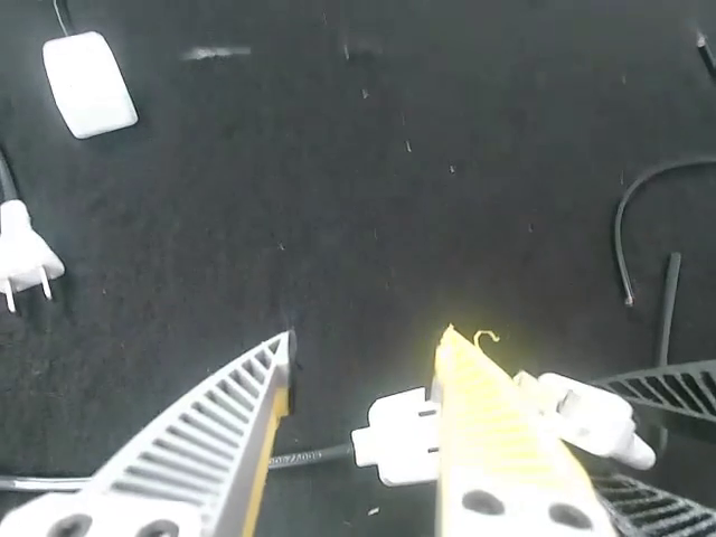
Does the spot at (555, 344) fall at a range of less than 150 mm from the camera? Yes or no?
No.

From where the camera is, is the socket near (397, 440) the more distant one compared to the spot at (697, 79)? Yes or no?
No.

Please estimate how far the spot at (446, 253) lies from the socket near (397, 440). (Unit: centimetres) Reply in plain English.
Straight-line distance, the spot at (446, 253) to the socket near (397, 440): 8.8 cm.

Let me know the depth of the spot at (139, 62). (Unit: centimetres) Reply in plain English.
Measured from the camera, the spot at (139, 62) is 27.3 cm away.

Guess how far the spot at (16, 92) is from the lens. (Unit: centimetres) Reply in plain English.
Along the camera's viewing axis, the spot at (16, 92) is 26.0 cm out.

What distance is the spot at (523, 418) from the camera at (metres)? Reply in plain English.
The estimated depth of the spot at (523, 418) from the camera is 0.091 m.

